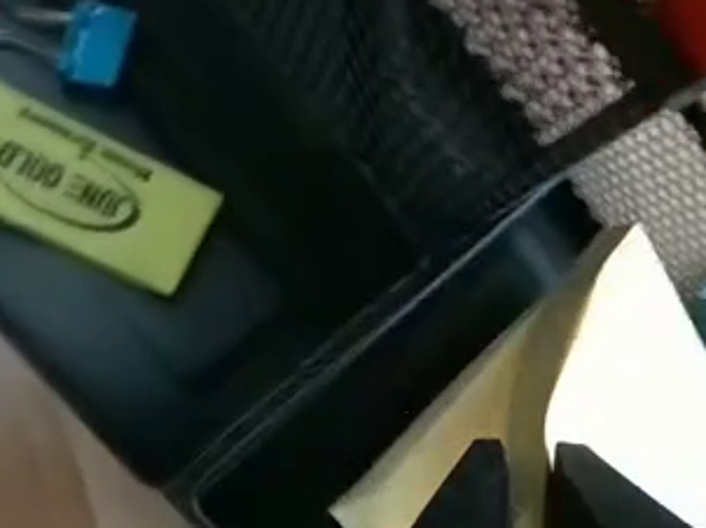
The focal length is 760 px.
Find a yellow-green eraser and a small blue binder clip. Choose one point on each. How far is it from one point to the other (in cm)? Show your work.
Yellow-green eraser: pixel (50, 178), depth: about 12.4 cm
Small blue binder clip: pixel (75, 40), depth: about 13.0 cm
Gap in the image plane: about 2.5 cm
Depth gap = 13.0 - 12.4 = 0.6 cm
Straight-line distance = sqrt(gap in the image plane^2 + depth gap^2) = sqrt(2.5^2 + 0.6^2) = 2.6 cm
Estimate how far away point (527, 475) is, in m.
0.097
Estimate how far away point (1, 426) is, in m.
0.123
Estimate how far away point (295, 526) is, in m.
0.139
